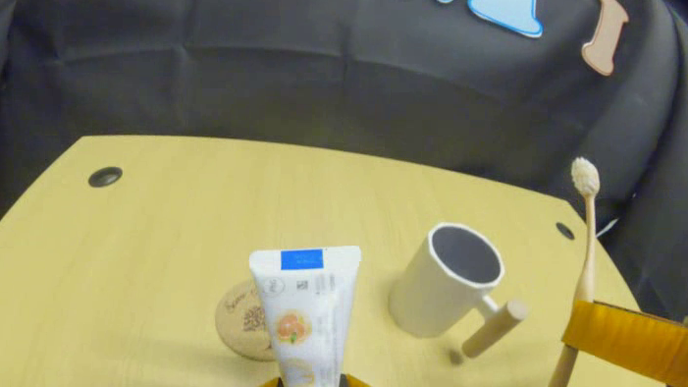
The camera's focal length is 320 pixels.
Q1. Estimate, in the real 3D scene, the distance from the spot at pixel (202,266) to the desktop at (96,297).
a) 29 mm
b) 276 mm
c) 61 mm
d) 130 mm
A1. d)

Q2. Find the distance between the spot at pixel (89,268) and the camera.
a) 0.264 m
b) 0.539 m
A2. a)

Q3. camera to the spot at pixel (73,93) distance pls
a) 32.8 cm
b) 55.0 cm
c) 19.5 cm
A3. b)

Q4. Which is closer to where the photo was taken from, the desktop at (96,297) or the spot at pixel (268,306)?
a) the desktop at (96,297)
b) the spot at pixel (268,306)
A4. b)

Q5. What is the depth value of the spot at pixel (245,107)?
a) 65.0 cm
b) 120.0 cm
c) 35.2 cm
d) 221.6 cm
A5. a)

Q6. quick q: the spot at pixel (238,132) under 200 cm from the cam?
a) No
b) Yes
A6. b)

